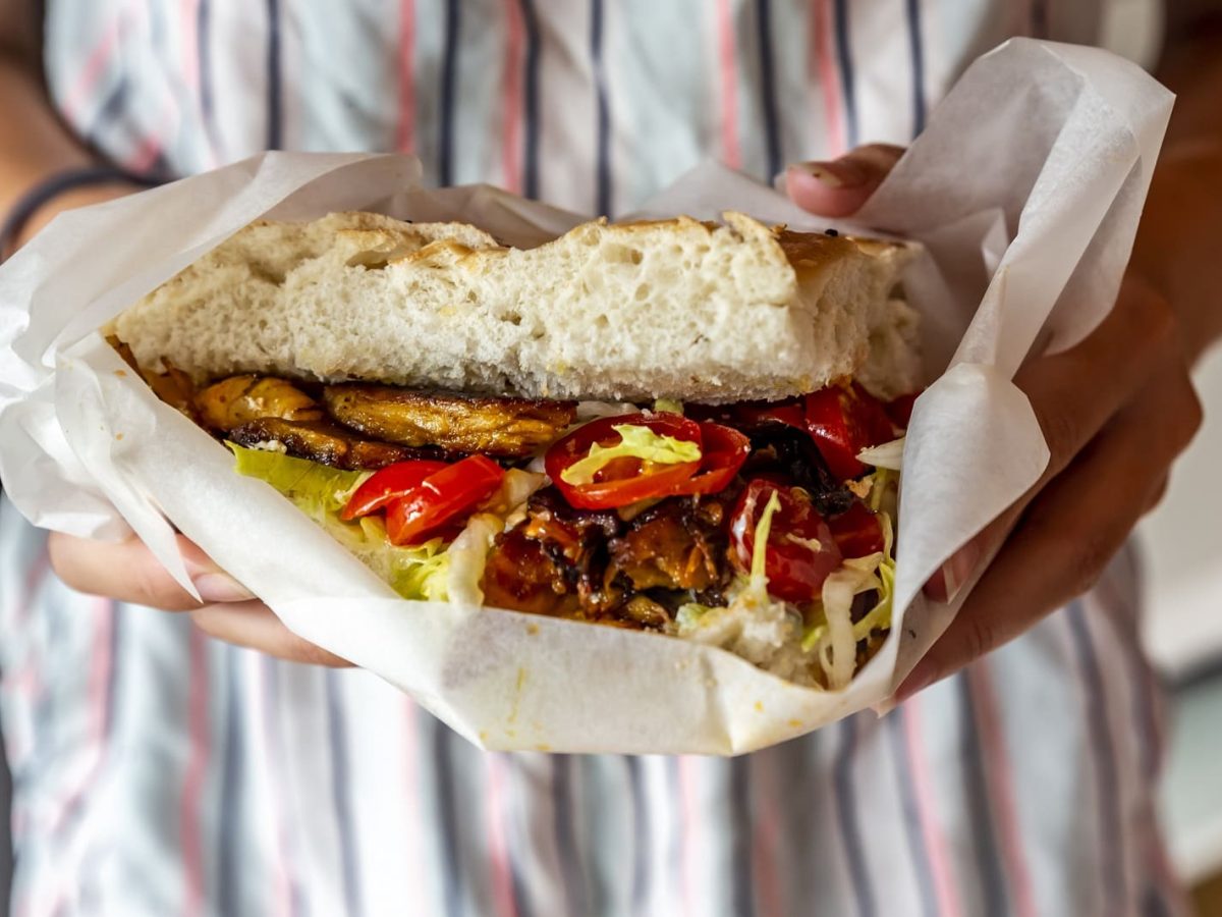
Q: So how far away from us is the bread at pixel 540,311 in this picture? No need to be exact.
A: 27cm
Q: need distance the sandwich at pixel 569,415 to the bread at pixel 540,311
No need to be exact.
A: 2cm
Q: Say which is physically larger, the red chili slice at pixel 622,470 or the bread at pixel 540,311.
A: the bread
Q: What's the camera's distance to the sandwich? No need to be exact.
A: 28cm
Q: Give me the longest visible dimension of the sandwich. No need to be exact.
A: 14cm
